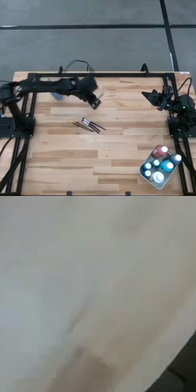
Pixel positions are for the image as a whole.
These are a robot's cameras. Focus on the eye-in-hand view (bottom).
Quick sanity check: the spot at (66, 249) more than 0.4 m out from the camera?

no

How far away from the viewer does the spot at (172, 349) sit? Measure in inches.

roughly 7.6 in

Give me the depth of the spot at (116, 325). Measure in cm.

roughly 19.5 cm

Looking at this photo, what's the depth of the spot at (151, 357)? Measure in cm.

roughly 19.4 cm

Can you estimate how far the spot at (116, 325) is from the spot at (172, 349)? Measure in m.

roughly 0.034 m

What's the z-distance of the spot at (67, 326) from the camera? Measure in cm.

roughly 19.5 cm

